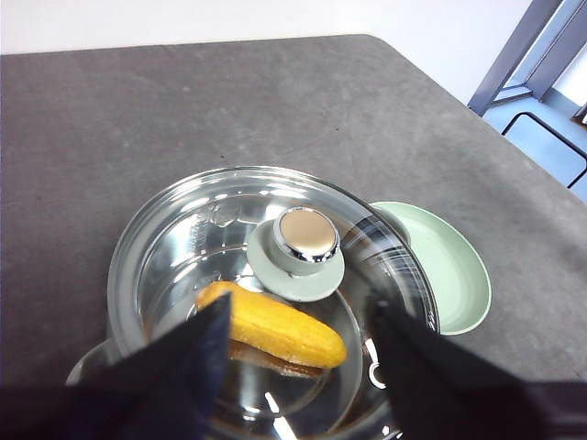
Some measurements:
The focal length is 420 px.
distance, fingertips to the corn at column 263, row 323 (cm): 17.5
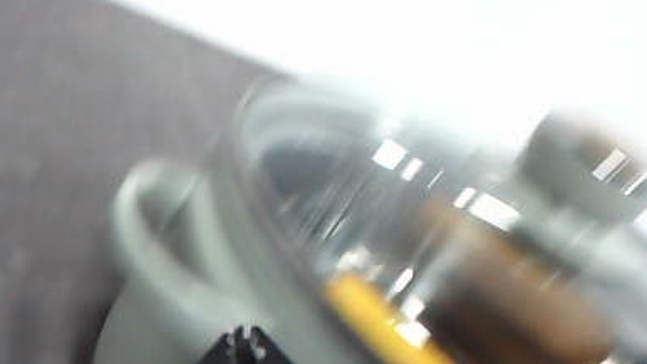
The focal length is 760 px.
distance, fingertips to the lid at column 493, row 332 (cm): 23.6
